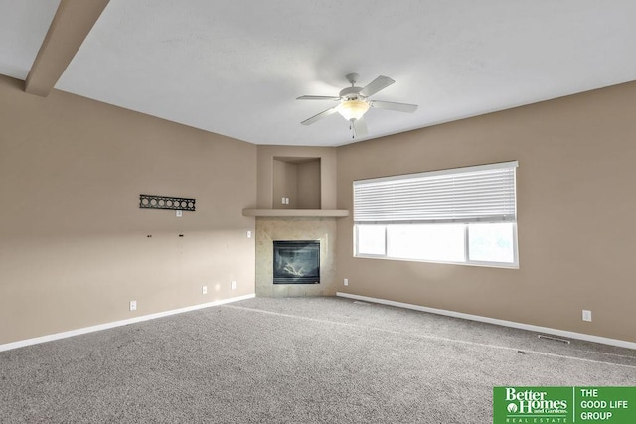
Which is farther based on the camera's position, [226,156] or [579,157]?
[226,156]

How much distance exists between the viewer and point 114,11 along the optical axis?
2246mm

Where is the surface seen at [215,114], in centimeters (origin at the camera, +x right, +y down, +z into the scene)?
(-141, -133, 432)

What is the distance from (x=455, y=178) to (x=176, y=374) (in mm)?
4086

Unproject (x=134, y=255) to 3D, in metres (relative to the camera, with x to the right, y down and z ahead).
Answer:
(-2.41, 0.58, 4.16)

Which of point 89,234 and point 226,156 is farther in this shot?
point 226,156

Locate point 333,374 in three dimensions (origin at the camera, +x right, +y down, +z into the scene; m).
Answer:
(0.13, 1.38, 2.68)

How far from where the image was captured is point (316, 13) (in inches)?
88.2

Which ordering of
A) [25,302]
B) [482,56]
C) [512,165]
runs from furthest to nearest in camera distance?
[512,165], [25,302], [482,56]

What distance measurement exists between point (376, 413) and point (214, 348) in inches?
72.7

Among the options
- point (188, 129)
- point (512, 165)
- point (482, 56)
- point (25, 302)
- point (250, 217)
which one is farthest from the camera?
point (250, 217)

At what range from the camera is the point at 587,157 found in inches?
138

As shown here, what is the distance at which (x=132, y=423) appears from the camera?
2.03 m

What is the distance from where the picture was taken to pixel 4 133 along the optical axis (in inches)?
127

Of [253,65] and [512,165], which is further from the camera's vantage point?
[512,165]

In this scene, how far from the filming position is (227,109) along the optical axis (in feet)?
13.5

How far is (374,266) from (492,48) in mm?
3566

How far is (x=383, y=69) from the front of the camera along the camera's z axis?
9.91ft

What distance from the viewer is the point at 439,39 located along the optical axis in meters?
2.55

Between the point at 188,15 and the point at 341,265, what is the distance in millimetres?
4458

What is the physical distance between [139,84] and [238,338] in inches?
117

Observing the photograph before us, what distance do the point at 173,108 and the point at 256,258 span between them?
283 cm

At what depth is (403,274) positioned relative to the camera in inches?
196
